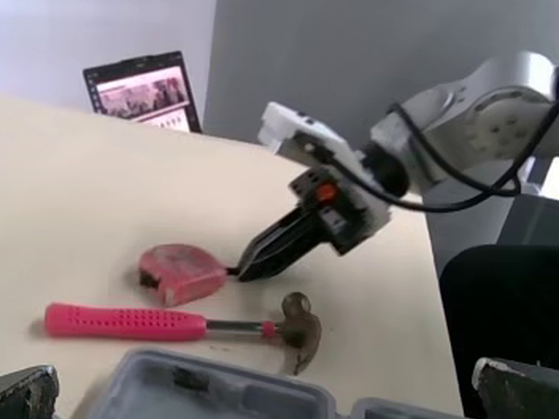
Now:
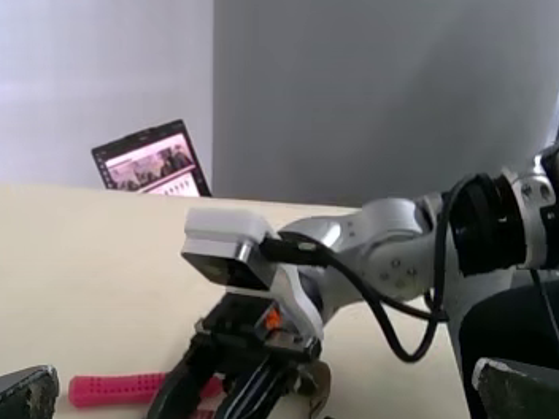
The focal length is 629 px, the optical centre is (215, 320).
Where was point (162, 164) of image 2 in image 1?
[156, 96]
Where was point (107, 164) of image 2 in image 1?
[98, 88]
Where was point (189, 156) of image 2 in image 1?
[184, 91]
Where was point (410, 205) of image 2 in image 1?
moved
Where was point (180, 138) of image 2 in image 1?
[177, 71]
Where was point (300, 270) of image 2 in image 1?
moved
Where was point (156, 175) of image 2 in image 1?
[148, 107]
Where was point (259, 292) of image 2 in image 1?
moved
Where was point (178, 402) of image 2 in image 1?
moved
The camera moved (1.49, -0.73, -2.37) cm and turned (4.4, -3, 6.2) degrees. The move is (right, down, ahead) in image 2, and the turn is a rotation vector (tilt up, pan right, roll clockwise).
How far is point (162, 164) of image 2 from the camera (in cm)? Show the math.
In image 1: (156, 96)
Lens distortion: small
Corrected for the turn = (156, 96) rotated by (-4.4, 3, -6.2) degrees = (169, 155)
Shift in y = 155 - 164 = -9 px, too small to triangulate
Depth ≈ 106.4 cm
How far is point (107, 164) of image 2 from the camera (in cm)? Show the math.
In image 1: (98, 88)
Lens distortion: small
Corrected for the turn = (98, 88) rotated by (-4.4, 3, -6.2) degrees = (113, 155)
Shift in y = 155 - 164 = -9 px, too small to triangulate
Depth ≈ 98.9 cm
